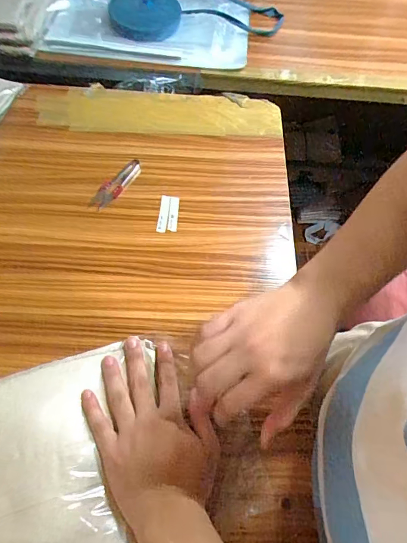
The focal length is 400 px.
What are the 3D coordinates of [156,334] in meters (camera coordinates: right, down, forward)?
(-0.056, 0.076, 0.482)

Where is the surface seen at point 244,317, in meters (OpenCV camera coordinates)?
(0.035, 0.039, 0.350)

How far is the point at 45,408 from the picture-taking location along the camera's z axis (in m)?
0.408

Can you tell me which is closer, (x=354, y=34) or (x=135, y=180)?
(x=135, y=180)

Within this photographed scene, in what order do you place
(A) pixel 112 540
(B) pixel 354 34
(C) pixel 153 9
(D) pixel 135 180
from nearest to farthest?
(A) pixel 112 540 < (D) pixel 135 180 < (C) pixel 153 9 < (B) pixel 354 34

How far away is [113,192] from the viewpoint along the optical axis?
0.581 metres

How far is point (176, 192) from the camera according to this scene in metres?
0.593

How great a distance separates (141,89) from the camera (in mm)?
723

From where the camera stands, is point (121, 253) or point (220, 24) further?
point (220, 24)

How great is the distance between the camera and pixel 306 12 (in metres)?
0.840

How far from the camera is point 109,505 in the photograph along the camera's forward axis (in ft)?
1.230

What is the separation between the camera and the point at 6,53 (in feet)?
2.235

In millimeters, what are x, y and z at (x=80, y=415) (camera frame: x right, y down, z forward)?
(-126, 148, 415)

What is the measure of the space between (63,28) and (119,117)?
8.72 inches

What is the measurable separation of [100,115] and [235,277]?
0.353 m

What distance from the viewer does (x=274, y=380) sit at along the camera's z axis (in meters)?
0.329

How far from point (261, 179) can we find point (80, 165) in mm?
273

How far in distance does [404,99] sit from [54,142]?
0.641 metres

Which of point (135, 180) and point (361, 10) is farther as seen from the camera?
point (361, 10)

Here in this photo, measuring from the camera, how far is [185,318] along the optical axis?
49.7 cm

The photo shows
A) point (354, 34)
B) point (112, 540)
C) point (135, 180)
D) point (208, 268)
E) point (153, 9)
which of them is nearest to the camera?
point (112, 540)

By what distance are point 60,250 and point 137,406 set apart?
0.772ft

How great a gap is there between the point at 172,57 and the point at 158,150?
0.223m
